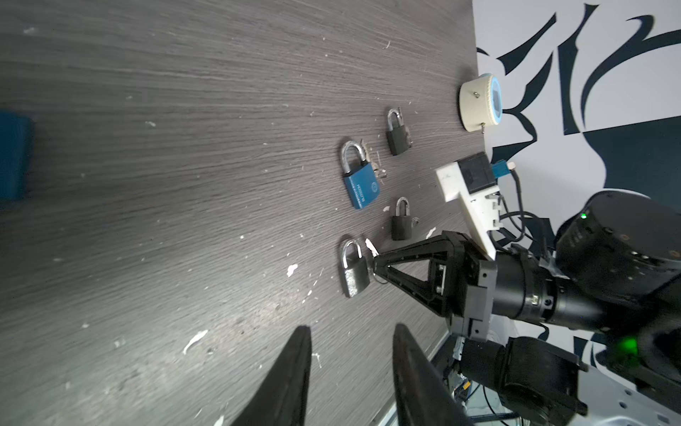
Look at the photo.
Query: Alignment check: must the dark padlock seen at (400,227) move left or right in the picture to be in line with the fixed gripper?
Result: left
Query: How should the blue padlock seen at (360,179) be displaced, using the camera's left/right, up/down and forward/back directions, so that it sits where the dark padlock seen at (400,227) is? I need it in cm. Count right and up and forward as positive.
Result: 5.2, -4.9, 5.3
